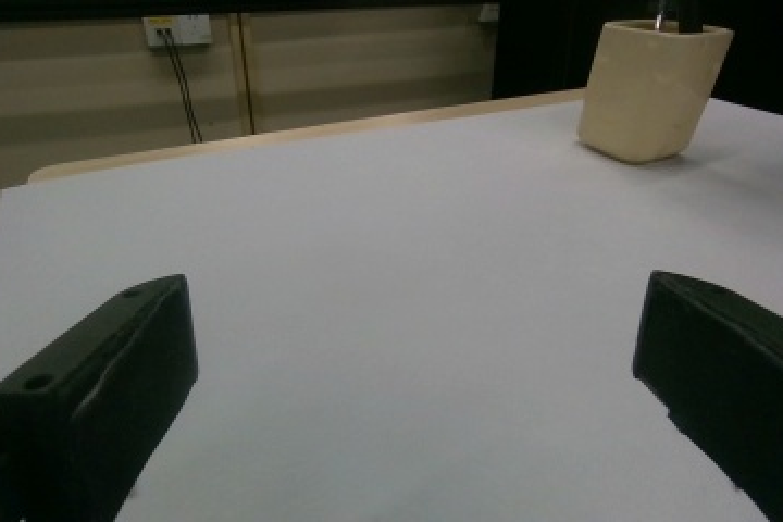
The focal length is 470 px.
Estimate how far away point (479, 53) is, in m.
1.810
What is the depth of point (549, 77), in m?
1.316
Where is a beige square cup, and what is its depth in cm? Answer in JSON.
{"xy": [653, 66], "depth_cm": 37.9}
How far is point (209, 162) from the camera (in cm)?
41.6
